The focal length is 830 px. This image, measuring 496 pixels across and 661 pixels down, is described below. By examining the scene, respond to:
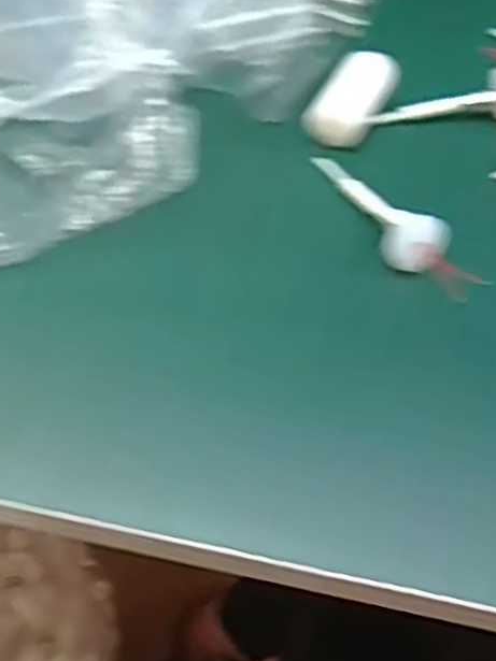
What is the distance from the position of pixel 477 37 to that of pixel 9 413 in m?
0.43

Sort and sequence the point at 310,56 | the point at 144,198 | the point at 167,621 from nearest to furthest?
1. the point at 144,198
2. the point at 310,56
3. the point at 167,621

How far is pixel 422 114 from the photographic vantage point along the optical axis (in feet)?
1.18

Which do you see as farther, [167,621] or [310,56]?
[167,621]

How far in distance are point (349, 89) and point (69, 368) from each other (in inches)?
14.20

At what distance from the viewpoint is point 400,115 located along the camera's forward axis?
14.11 inches

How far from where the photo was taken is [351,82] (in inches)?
14.02

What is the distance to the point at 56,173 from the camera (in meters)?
0.34

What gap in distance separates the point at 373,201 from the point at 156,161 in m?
0.09

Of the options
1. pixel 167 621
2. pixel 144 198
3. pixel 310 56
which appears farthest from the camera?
pixel 167 621

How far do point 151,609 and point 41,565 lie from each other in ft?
0.77

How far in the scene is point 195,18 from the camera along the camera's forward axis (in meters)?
0.32

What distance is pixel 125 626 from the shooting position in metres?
0.94

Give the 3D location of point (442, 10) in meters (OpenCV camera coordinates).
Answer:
(0.095, -0.156, 0.416)

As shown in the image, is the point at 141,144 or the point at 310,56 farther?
the point at 310,56

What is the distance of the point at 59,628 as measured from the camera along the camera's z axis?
74.3cm

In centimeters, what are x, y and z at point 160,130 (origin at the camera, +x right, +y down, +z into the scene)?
(-3.4, -7.7, 32.5)

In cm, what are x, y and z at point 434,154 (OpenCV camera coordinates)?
(8.0, -7.6, 36.2)

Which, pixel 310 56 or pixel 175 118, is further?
pixel 310 56

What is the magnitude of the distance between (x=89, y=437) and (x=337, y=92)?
0.39 metres

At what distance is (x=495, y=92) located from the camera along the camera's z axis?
1.176 feet

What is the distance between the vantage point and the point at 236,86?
350 millimetres
